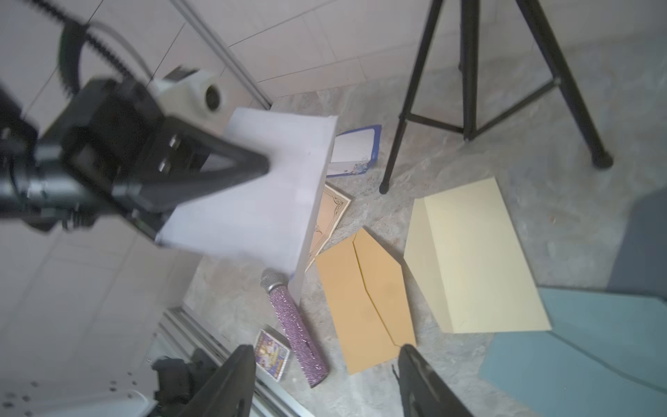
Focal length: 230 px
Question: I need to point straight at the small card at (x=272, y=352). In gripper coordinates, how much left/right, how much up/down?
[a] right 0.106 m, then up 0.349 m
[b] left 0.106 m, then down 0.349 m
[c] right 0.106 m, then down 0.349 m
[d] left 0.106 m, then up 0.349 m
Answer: b

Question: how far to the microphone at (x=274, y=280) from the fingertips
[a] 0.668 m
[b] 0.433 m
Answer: b

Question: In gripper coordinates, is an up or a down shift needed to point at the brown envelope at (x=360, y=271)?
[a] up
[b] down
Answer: b

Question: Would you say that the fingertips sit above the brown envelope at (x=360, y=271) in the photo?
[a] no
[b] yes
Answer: a

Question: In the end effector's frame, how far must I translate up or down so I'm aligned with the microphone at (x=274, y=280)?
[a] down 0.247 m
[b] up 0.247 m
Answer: a

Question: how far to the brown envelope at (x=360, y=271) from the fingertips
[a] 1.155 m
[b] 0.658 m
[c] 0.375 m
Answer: c

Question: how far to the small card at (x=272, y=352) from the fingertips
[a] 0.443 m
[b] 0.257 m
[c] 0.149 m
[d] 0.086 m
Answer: a

